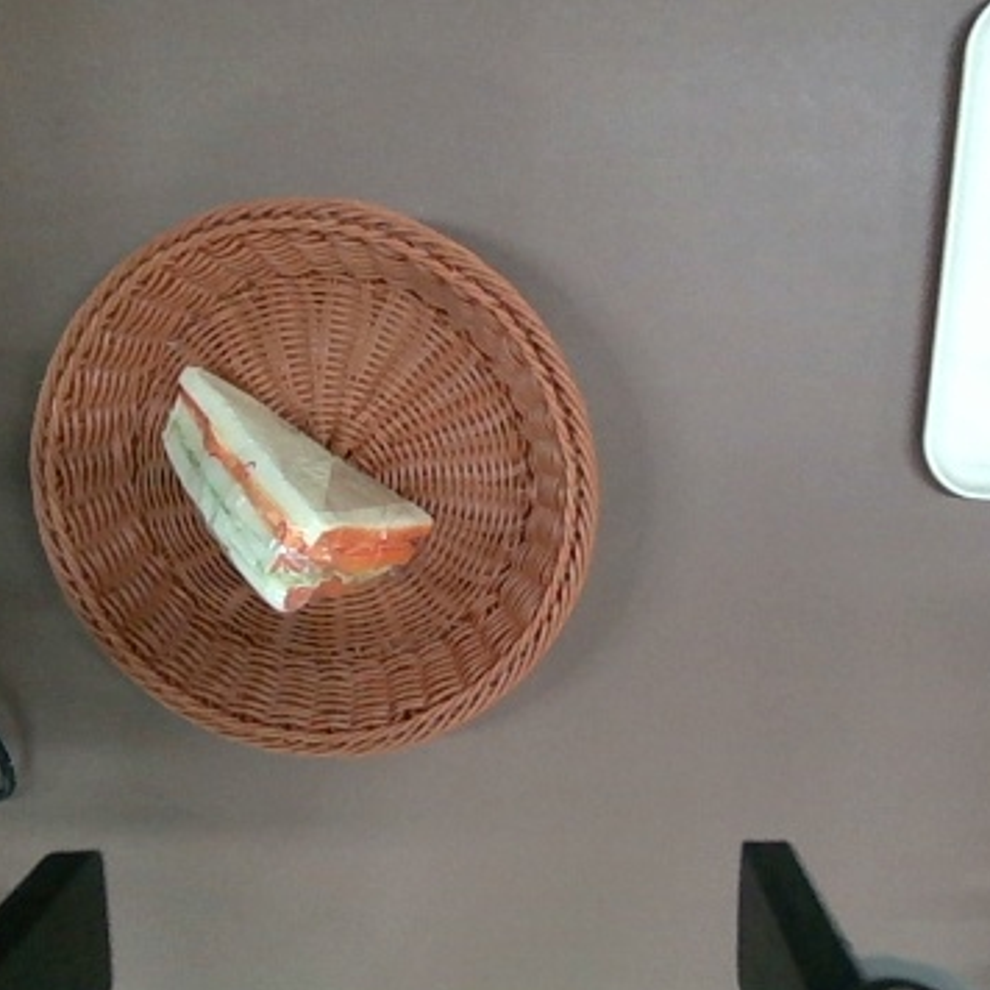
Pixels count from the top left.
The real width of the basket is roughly 293 millimeters.
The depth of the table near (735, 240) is 576 millimeters.
